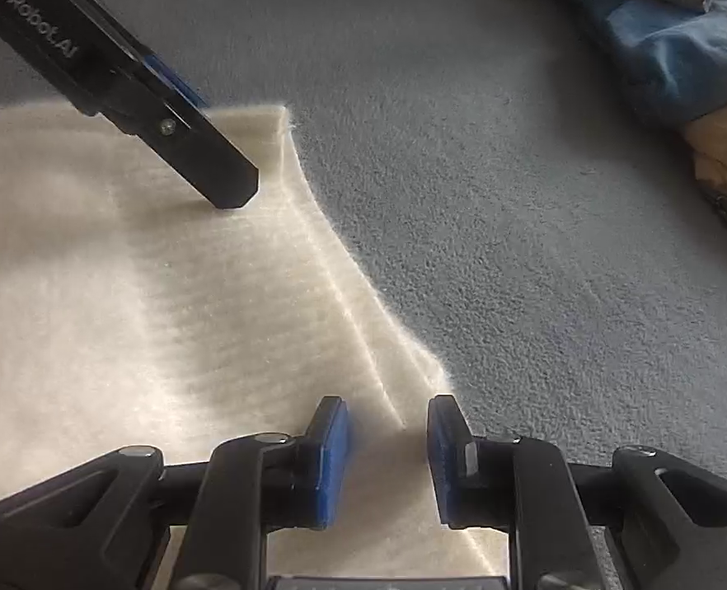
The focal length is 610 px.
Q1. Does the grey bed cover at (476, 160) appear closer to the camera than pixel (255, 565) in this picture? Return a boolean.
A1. false

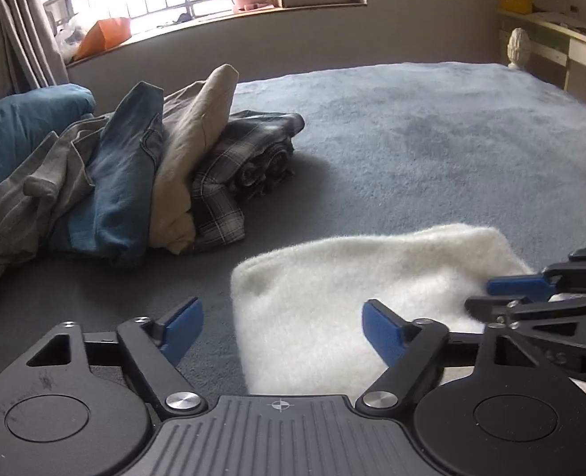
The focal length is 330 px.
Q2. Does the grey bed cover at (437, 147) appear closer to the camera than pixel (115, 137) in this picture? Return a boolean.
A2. false

